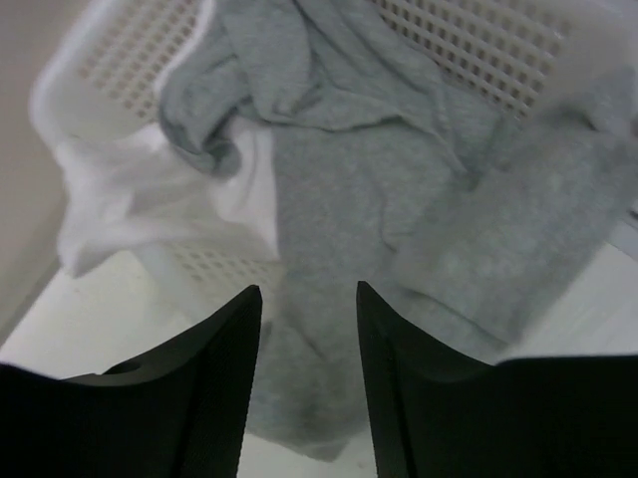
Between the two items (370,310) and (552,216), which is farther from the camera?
(552,216)

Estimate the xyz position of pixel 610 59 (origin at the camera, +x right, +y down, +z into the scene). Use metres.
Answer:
(0.141, -0.089, 0.188)

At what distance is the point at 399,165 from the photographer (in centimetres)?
28.8

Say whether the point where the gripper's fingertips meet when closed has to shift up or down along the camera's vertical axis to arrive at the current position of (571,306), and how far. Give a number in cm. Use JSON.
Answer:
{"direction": "down", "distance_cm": 2.3}

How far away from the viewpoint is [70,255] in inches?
9.56

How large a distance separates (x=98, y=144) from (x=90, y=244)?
9.5 cm

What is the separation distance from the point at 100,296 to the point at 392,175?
1.007 feet

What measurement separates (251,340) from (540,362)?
0.111 m

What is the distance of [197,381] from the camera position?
0.079 metres

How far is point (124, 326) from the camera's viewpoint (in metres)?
0.371

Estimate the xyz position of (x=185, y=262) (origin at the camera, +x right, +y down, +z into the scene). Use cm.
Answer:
(-8.5, 1.2, 24.6)

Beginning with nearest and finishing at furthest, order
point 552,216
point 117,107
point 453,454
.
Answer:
point 453,454, point 552,216, point 117,107

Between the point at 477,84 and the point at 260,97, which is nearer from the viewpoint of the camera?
the point at 477,84

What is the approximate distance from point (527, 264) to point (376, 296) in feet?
0.285

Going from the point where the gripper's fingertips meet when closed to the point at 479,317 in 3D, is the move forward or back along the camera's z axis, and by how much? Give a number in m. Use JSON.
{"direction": "forward", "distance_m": 0.031}

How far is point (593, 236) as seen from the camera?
6.42 inches

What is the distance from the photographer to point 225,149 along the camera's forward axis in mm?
325

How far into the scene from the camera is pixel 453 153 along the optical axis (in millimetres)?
276

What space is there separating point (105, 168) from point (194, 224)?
0.238ft

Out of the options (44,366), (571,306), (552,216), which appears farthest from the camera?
(44,366)

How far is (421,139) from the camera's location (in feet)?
0.931

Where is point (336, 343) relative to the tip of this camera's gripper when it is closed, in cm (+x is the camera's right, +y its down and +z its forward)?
(1.5, 4.8, 11.4)

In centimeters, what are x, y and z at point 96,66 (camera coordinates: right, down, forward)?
(-18.0, -14.2, 31.1)

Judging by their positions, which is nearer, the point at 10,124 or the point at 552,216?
the point at 552,216

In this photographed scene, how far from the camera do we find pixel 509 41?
22.9 cm

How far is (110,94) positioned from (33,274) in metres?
0.228

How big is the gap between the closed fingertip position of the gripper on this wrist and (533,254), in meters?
0.103
